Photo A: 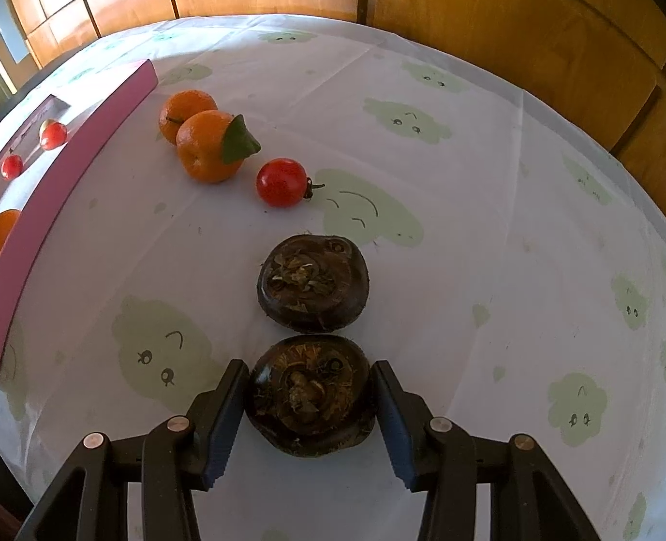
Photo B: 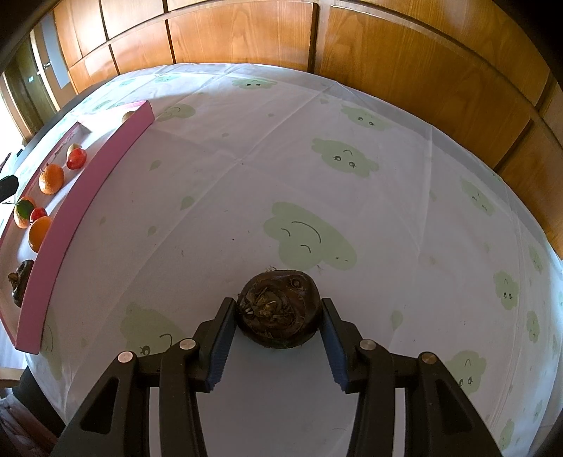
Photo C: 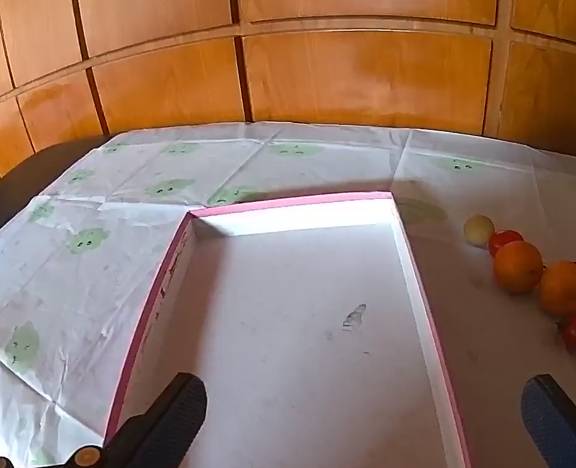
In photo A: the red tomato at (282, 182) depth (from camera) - 13.9 centimetres.
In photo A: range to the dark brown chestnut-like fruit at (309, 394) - 9.2 centimetres.
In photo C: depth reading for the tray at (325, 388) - 21.1 centimetres.
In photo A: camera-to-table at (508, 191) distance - 17.6 centimetres.
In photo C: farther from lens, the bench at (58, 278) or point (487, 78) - Point (487, 78).
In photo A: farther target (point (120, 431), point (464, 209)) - Point (464, 209).
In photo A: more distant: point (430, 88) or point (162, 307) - Point (430, 88).
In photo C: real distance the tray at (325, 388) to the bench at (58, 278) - 30.9 centimetres.
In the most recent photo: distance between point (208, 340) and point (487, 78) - 46.6 centimetres.
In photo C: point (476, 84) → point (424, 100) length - 7.9 centimetres.
